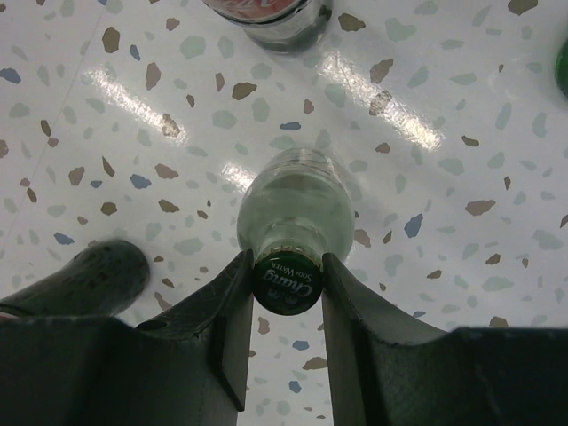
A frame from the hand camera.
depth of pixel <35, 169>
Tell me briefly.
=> Roughly 311 millimeters from the viewpoint.
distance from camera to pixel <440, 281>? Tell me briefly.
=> 304 millimeters.
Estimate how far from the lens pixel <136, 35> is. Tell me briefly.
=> Somewhere near 268 millimeters.
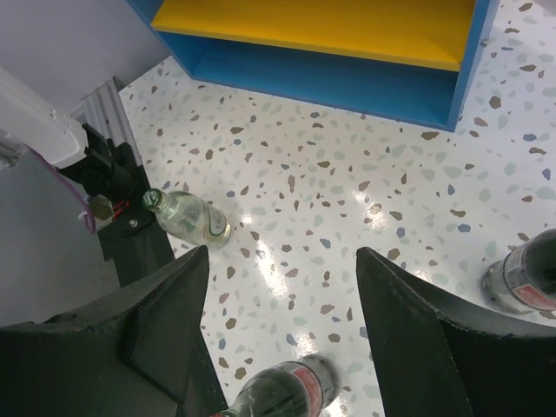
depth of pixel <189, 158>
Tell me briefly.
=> Roughly 636 millimeters from the viewpoint.
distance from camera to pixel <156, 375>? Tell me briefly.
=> 90 millimeters.
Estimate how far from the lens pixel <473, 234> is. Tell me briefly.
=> Somewhere near 449 millimeters.
